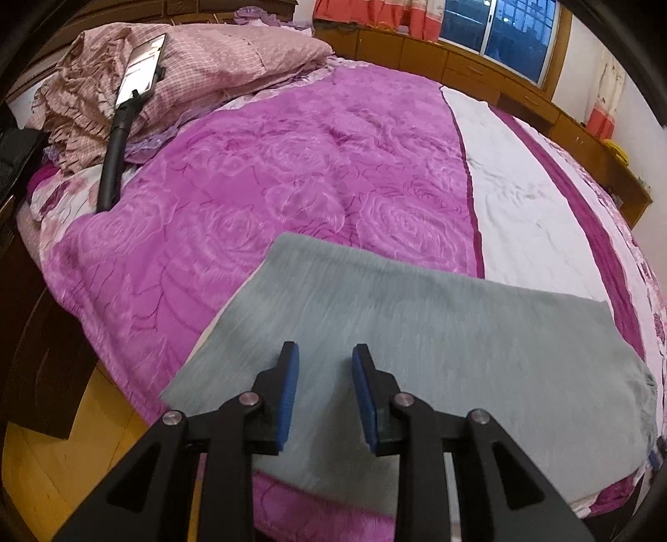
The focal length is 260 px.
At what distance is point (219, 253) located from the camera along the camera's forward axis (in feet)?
0.533

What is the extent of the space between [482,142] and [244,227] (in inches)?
20.53

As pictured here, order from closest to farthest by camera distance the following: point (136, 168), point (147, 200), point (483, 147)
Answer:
point (147, 200), point (136, 168), point (483, 147)

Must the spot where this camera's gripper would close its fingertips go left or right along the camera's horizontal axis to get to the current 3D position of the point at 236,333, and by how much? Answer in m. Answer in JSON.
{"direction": "left", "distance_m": 0.045}

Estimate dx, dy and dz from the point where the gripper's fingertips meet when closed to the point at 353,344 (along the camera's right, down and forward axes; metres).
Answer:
(0.017, -0.003, 0.003)

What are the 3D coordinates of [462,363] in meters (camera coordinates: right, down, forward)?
(0.082, 0.047, 0.129)

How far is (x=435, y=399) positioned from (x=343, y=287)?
84mm

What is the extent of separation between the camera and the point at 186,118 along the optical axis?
0.295m

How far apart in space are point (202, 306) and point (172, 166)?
7.09 inches

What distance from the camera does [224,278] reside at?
0.151 m

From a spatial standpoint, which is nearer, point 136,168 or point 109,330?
point 109,330

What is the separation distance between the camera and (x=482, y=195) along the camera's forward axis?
0.272 m

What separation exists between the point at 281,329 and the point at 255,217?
103 millimetres

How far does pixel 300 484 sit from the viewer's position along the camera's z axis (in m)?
0.092

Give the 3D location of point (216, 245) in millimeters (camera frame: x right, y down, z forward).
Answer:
(-74, -27, 165)

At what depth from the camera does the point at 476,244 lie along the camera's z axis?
201 mm

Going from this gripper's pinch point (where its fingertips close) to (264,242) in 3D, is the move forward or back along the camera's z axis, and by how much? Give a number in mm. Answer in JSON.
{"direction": "forward", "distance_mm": 48}

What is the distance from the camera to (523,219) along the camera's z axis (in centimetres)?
25.6

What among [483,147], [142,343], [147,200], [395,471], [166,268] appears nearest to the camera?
[395,471]

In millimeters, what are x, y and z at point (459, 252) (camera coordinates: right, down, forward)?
(116, -27, 193)

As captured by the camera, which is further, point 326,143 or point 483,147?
point 483,147

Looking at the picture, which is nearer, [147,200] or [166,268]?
[166,268]

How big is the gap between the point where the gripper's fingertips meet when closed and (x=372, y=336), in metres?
0.029

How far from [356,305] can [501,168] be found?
1.388 feet

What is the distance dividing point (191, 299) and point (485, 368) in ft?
0.599

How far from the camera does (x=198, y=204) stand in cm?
18.4

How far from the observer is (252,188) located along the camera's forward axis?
218 mm
